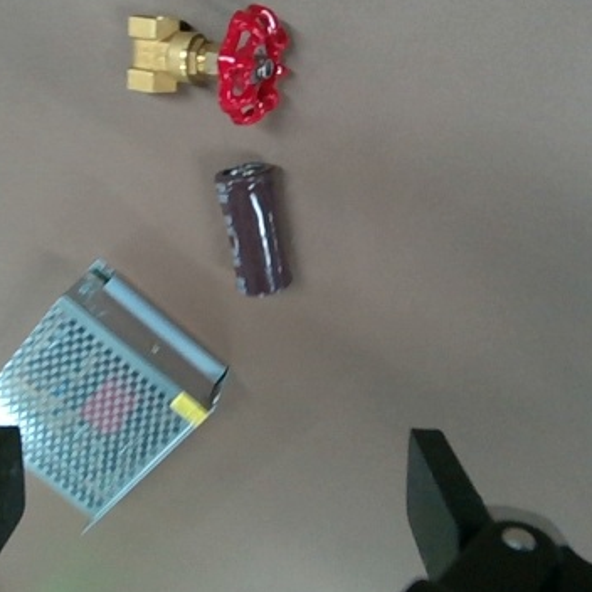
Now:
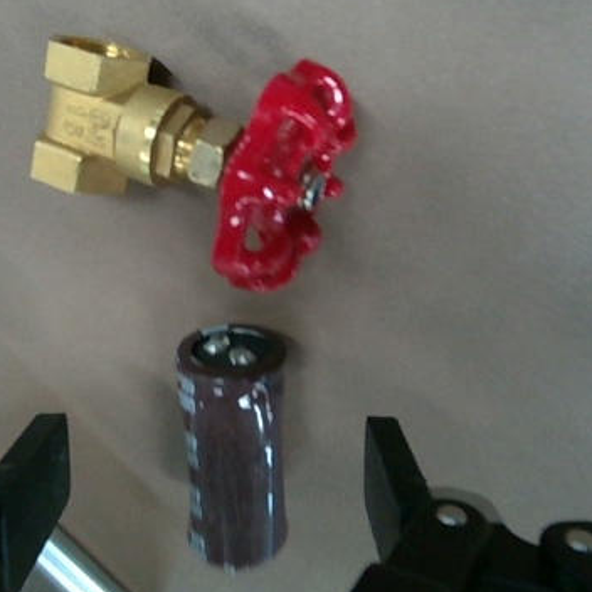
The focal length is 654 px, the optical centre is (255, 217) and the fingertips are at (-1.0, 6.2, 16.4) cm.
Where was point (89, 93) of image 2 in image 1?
[152, 39]
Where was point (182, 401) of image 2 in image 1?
[220, 202]
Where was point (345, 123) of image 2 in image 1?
[277, 32]
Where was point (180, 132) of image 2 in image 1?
[198, 50]
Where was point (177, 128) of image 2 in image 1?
[196, 49]
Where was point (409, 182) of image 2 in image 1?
[325, 64]
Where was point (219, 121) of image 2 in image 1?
[217, 44]
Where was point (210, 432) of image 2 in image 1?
[236, 209]
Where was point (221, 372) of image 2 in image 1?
[238, 177]
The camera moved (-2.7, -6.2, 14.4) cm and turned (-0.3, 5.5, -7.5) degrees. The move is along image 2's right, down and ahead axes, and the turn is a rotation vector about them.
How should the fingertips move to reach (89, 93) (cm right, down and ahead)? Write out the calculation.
Match in image 1: (152, 39)
Lens distortion: small
Without the rotation = (152, 39) rotated by (0.3, -5.5, 7.5) degrees = (112, 16)
Parallax in y = 16 - 93 = -77 px
Pixels from centre = 16 - 217 = -201 px
Depth = (focal length * move down - pixels from centre * move ahead) / parallax = (654 * (-6.2) - (-201) * 14.4) / (-77) = (-4054.8 - (-2894.4)) / (-77) = -1160.4 / (-77) = 15.1 cm
Right of the camera = (x - centre x) * depth / focal length = (89 - 255) * 15.1 / 654 = -3.8 cm
Down from the camera = (y - centre y) * depth / focal length = (93 - 217) * 15.1 / 654 = -2.9 cm
Offset = (right, down, depth) - fingertips = (-3.8, -2.9, 15.1) - (-1.0, 6.2, 16.4) = (-2.8, -9.1, -1.3) cm
Between the fingers? no
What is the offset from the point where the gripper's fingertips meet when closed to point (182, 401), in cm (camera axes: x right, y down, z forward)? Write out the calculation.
Match in image 1: (220, 202)
Lens distortion: small
Without the rotation = (220, 202) rotated by (0.3, -5.5, 7.5) degrees = (159, 190)
Parallax in y = 190 - 401 = -211 px
Pixels from centre = 190 - 217 = -27 px
Depth = (focal length * move down - pixels from centre * move ahead) / parallax = (654 * (-6.2) - (-27) * 14.4) / (-211) = (-4054.8 - (-388.8)) / (-211) = -3666 / (-211) = 17.4 cm
Right of the camera = (x - centre x) * depth / focal length = (182 - 255) * 17.4 / 654 = -1.9 cm
Down from the camera = (y - centre y) * depth / focal length = (401 - 217) * 17.4 / 654 = 4.9 cm
Offset = (right, down, depth) - fingertips = (-1.9, 4.9, 17.4) - (-1.0, 6.2, 16.4) = (-0.9, -1.3, 1.0) cm
Between the fingers? maybe
